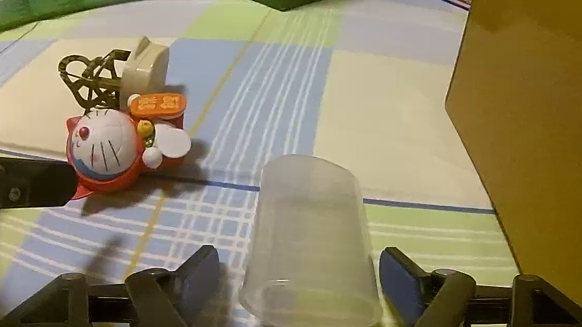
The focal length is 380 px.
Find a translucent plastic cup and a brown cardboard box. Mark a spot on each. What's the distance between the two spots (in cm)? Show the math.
Translucent plastic cup: pixel (310, 278), depth ≈ 11.7 cm
Brown cardboard box: pixel (578, 108), depth ≈ 12.2 cm
Offset in the image plane ≈ 12.4 cm
Depth offset = 12.2 - 11.7 = 0.5 cm
Straight-line distance = √(offset in the image plane² + depth offset²) = √(12.4² + 0.5²) = 12.4 cm
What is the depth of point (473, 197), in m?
0.21
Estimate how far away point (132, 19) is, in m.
0.37
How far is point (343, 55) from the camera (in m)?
0.32
